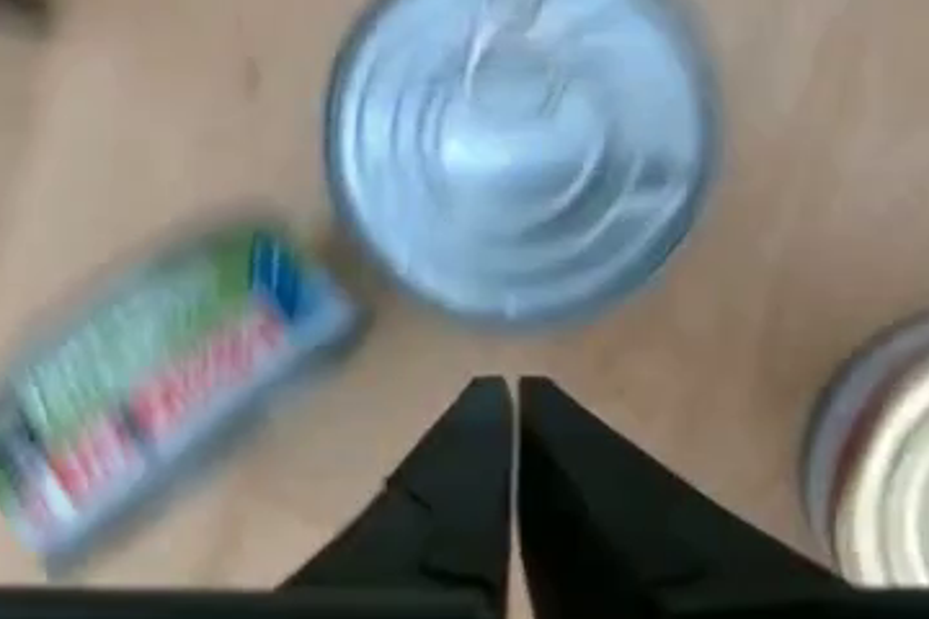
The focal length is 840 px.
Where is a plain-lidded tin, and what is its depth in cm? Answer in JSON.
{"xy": [525, 91], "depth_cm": 18.4}
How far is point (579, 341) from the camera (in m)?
0.216
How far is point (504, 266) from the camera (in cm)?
18.5
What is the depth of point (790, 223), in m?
0.206
